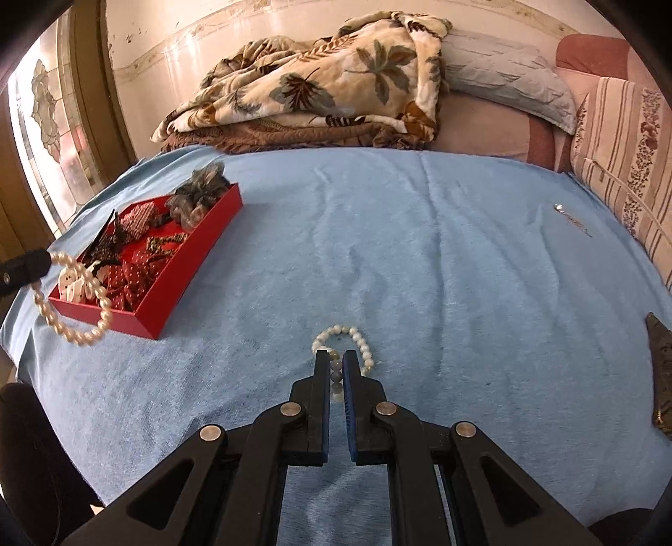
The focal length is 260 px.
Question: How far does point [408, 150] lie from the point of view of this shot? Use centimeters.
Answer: Roughly 48.0 cm.

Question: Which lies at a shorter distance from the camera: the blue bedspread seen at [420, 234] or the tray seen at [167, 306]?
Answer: The tray.

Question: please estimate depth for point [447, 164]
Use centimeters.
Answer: Roughly 40.9 cm.

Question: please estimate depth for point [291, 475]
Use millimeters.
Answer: Roughly 116 mm.

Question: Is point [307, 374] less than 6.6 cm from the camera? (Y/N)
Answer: N.

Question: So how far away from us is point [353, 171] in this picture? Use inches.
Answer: Roughly 15.5 in.

